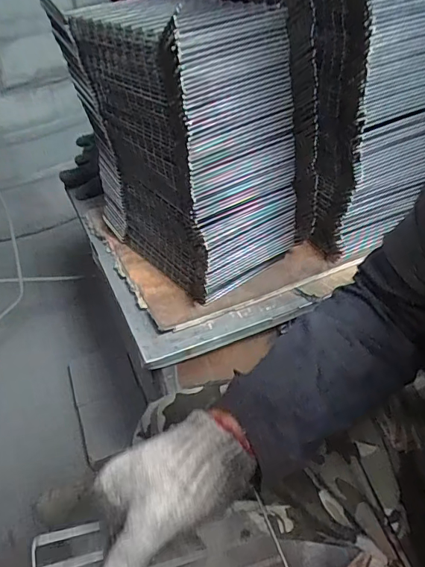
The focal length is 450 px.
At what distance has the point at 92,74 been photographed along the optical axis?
0.621m

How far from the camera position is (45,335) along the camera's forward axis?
4.079 feet

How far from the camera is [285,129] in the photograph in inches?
25.25

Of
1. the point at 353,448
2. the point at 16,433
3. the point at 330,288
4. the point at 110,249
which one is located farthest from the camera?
the point at 16,433

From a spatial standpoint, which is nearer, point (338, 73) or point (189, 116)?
point (189, 116)

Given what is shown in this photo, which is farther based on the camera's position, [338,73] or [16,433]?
[16,433]

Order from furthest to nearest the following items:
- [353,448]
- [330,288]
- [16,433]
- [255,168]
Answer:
[16,433]
[330,288]
[255,168]
[353,448]

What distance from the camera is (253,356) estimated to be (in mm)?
737

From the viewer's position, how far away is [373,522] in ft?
1.547

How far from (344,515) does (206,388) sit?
0.206 meters

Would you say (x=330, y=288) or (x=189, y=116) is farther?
(x=330, y=288)

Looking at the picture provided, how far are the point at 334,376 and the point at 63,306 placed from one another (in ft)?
3.415

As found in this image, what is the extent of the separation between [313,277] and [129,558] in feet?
1.716

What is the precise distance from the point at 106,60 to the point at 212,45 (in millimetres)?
139

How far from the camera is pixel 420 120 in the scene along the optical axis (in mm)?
699

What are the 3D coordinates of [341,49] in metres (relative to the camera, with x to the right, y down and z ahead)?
(0.178, -0.323, 0.621)

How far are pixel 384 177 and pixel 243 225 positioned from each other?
0.814 ft

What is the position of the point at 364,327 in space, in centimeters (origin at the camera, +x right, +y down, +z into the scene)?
(14.0, 4.1, 41.4)

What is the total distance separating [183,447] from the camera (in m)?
0.335

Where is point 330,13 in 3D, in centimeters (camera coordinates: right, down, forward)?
(15.9, -36.2, 60.3)

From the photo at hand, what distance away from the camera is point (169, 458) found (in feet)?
1.086

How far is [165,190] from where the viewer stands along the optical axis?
62.4cm

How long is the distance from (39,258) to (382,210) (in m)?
1.252
